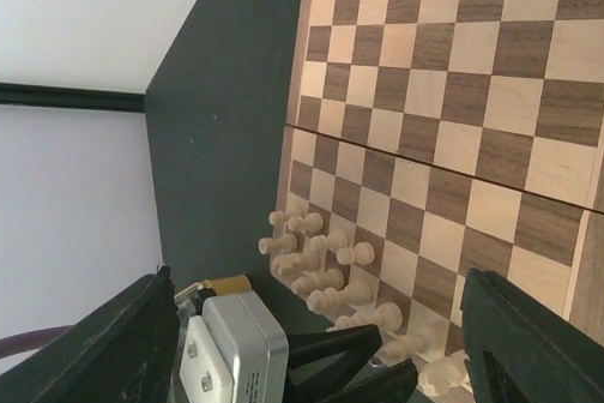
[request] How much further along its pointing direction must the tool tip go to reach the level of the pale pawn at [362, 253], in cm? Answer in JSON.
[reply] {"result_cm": 18.6}
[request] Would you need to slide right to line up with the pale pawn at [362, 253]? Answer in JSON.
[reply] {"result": true}
